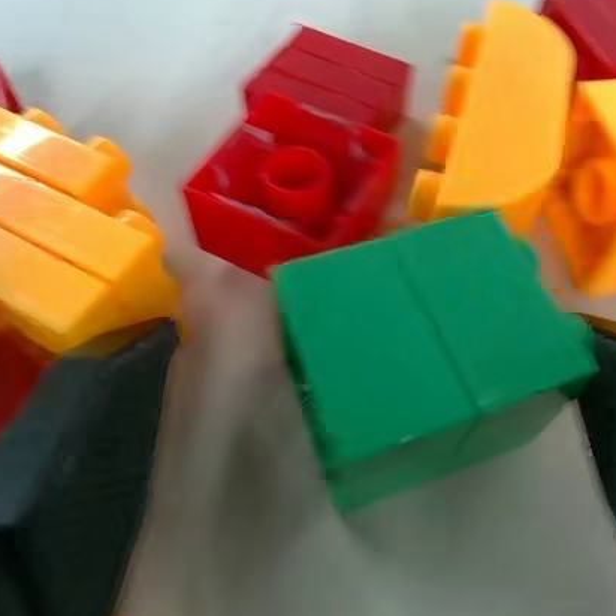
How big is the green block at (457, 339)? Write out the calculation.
Physical size ≈ 3.9 cm
Edge pixels: (302, 391), (557, 306)
Apparent size = sqrt((557 - 302)^2 + (391 - 306)^2) = 269 px
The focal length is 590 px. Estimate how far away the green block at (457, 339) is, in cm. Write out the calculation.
Distance = focal length * physical size / apparent size = 590 * 3.9 / 269 = 8.6 cm
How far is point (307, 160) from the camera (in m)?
0.112
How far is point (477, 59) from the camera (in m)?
0.115
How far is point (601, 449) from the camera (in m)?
0.084
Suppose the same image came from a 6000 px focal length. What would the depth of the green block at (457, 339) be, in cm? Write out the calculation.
Distance = focal length * physical size / apparent size = 6000 * 3.9 / 269 = 87.0 cm
